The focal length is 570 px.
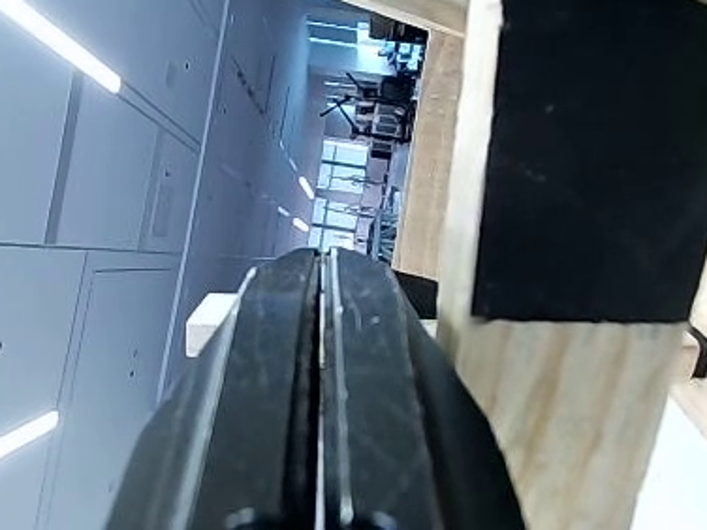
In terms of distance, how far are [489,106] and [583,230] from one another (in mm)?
20

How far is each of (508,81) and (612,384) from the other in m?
0.04

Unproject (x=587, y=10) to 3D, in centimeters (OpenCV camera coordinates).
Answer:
(2.7, -2.9, 6.5)

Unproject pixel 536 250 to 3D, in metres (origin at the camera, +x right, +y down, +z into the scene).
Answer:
(0.023, -0.002, 0.073)

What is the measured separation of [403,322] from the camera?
76 millimetres

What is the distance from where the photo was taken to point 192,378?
0.07 meters

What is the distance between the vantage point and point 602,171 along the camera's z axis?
72mm

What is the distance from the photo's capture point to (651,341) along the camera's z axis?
0.256 ft

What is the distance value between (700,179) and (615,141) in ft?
0.04

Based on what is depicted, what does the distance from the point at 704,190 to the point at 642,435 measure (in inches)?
1.40

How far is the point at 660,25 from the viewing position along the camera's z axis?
67 mm

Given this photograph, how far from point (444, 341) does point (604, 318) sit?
2.1cm

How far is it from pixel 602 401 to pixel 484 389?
0.057 ft

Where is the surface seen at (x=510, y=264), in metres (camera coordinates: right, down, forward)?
(0.020, 0.000, 0.073)

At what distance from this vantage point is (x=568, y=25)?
6.5cm

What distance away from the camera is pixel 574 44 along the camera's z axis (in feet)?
0.22

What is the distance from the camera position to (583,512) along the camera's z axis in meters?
0.09

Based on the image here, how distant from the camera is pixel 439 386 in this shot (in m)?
0.07
